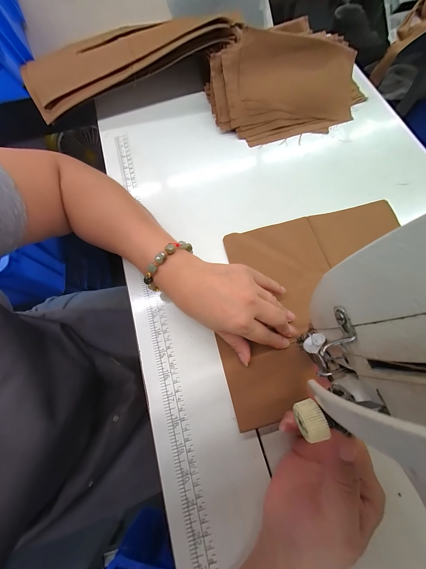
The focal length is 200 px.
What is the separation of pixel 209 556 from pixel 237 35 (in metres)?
0.702

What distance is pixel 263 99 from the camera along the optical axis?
330mm

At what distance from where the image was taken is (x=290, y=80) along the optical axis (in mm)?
330

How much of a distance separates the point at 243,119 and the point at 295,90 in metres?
0.097

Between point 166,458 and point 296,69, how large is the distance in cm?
58.9

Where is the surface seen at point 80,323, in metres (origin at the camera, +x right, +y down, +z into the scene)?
(-0.240, 0.070, 0.357)

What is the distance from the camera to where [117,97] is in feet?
1.123

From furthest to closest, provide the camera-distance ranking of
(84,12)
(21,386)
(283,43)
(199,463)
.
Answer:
(84,12), (283,43), (199,463), (21,386)

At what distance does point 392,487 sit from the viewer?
0.667ft

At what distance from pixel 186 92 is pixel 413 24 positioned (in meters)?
0.744

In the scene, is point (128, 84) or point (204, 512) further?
point (128, 84)

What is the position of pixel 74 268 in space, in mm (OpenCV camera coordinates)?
(-574, -67, 813)

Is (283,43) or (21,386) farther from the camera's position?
(283,43)

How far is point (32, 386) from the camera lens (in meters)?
0.198

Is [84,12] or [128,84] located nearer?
[128,84]

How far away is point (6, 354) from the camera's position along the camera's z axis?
184mm

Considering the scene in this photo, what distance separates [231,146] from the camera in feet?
1.184

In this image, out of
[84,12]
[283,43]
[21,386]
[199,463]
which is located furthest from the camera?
[84,12]

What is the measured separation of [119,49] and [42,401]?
0.529 meters

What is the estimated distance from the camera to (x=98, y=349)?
0.352 m

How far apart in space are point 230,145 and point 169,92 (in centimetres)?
15.6

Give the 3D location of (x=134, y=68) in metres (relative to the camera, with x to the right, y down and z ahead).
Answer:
(-0.130, -0.357, 0.325)

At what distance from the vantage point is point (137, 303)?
266mm
